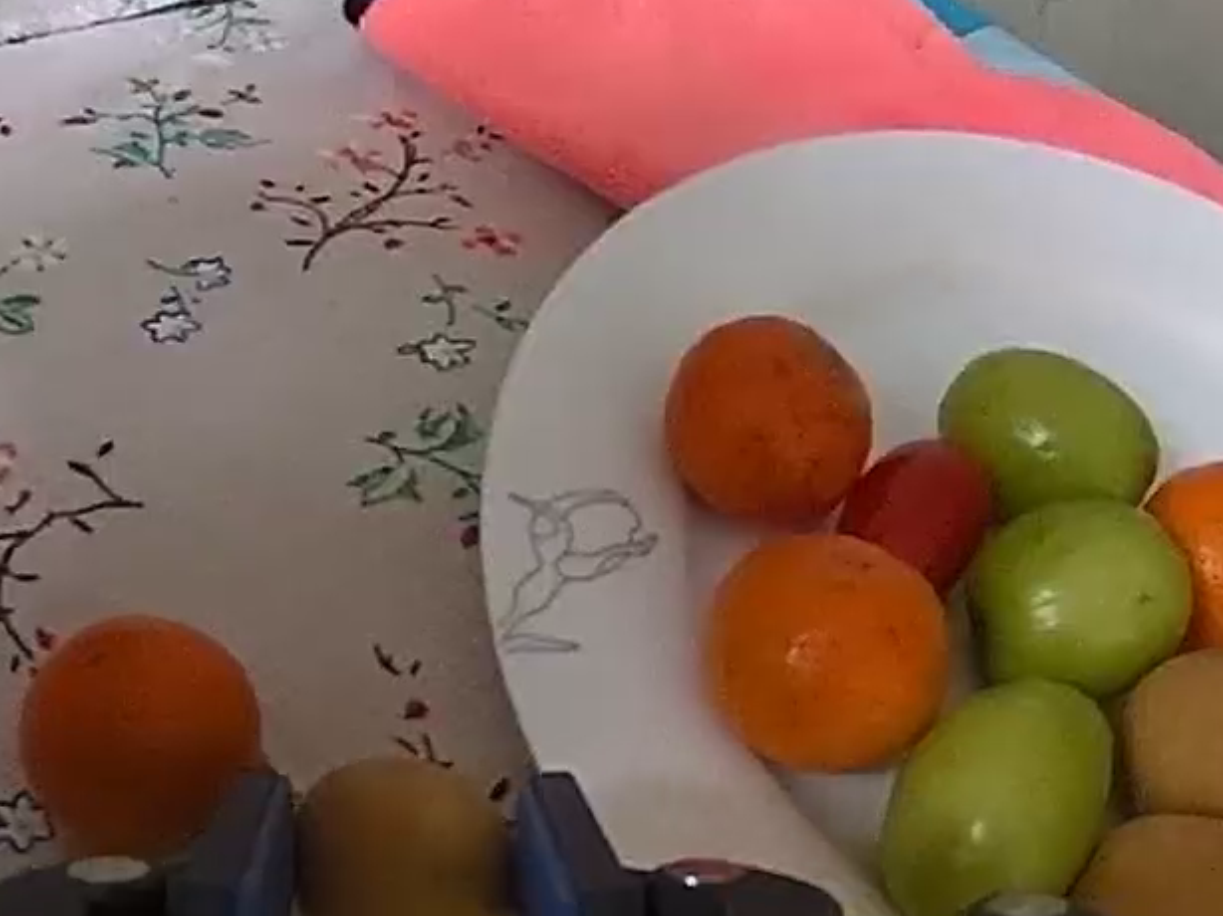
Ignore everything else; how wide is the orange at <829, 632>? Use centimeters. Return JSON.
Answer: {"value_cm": 3.1}
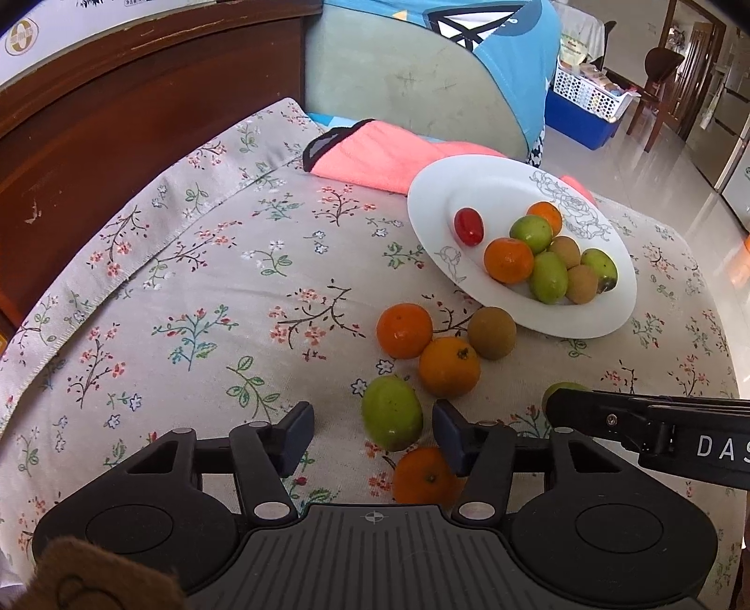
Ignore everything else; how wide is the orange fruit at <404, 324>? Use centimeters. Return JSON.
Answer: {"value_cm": 2.9}
